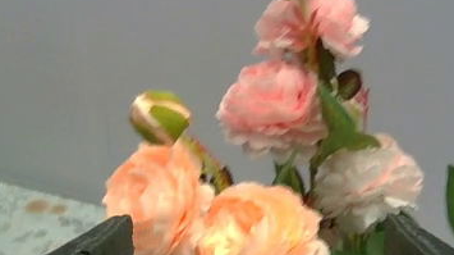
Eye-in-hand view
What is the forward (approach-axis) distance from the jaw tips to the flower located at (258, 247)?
Around 4.8 centimeters forward.
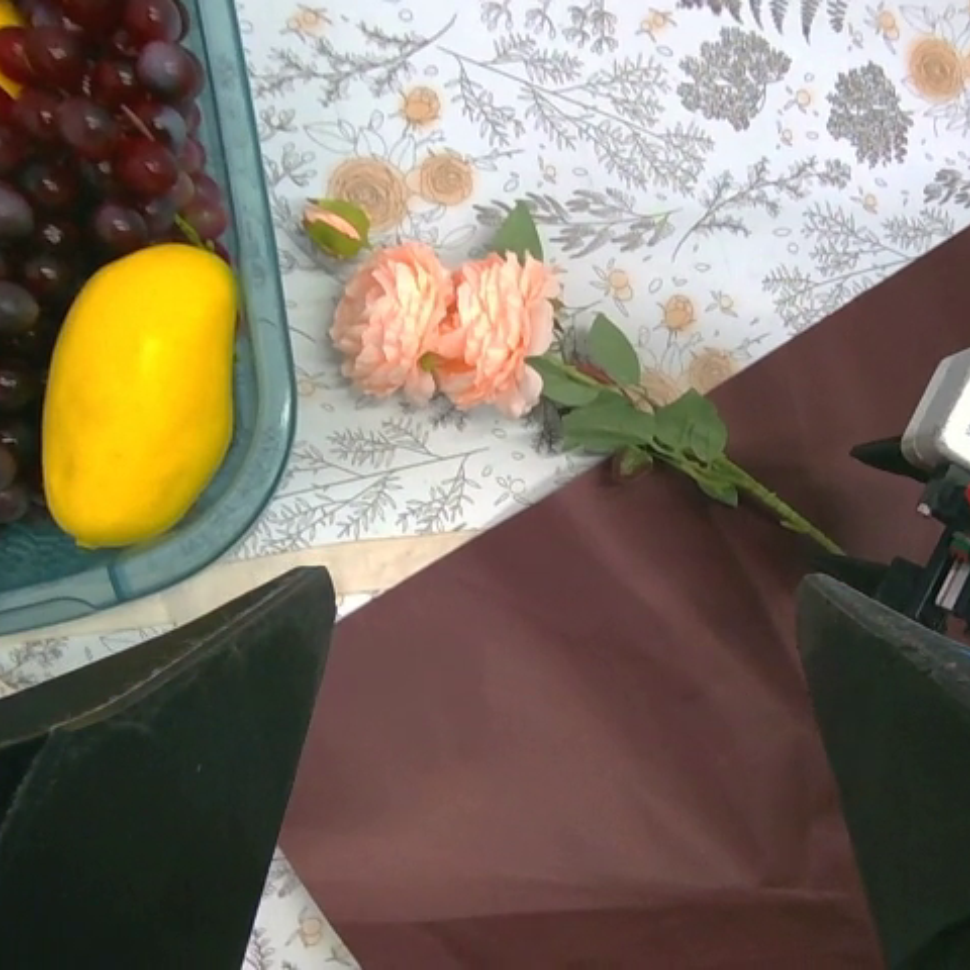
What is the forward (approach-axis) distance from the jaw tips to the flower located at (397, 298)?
Around 20.3 centimeters forward.
